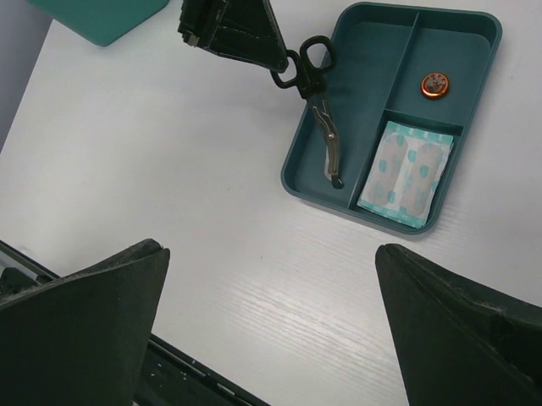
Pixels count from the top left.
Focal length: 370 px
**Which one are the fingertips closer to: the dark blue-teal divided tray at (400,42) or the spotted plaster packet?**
Looks like the spotted plaster packet.

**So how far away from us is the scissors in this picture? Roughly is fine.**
I'd estimate 34 centimetres.

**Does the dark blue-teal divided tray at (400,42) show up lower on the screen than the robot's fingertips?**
No.

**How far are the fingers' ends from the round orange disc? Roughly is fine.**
The gap is 29 centimetres.

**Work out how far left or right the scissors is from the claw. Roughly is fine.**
It's 3 centimetres right.

